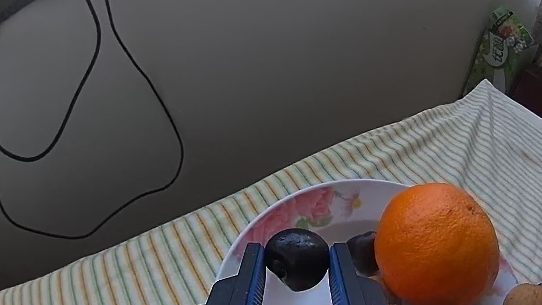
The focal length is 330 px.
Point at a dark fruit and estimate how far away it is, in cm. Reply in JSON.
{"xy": [296, 253], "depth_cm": 11.2}
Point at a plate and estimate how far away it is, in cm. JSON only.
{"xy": [340, 210], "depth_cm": 20.4}
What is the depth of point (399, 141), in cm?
28.8
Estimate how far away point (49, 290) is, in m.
0.16
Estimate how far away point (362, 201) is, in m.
0.21
